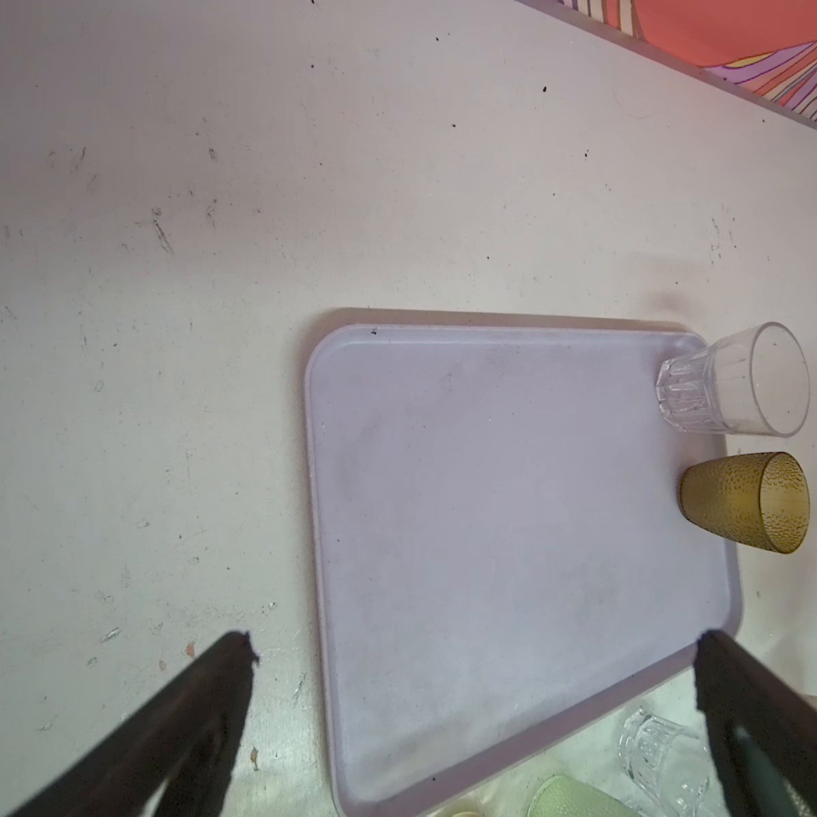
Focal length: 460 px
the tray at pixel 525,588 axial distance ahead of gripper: 17 cm.
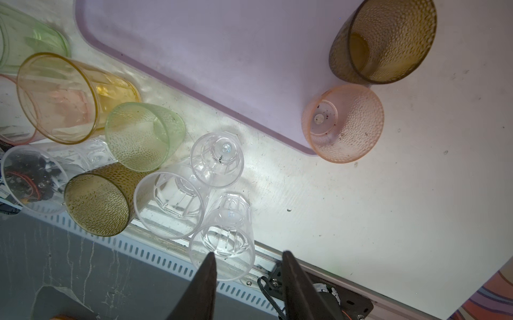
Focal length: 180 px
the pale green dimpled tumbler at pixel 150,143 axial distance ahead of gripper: 13 cm.
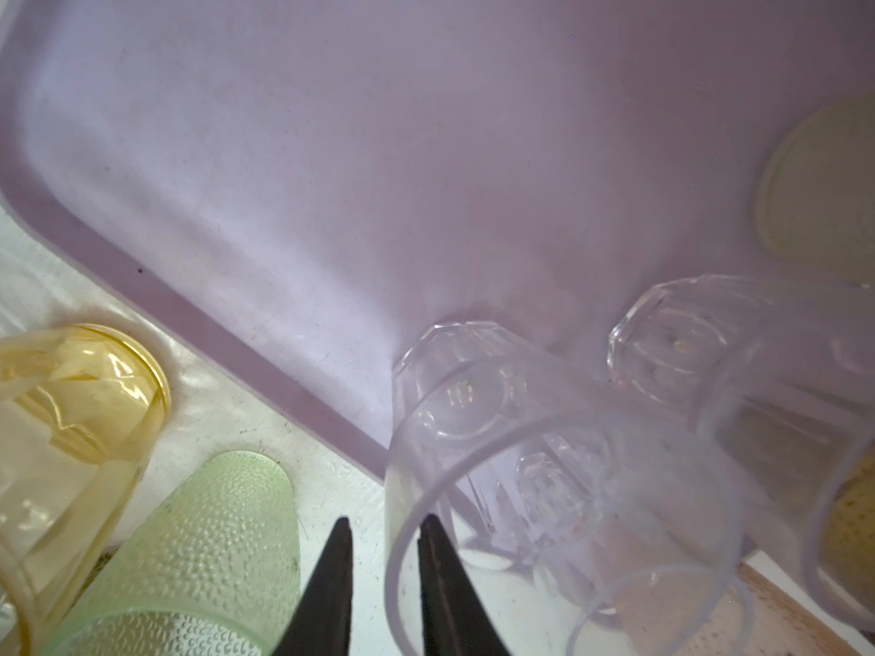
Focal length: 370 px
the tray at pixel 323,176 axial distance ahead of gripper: 9 cm.
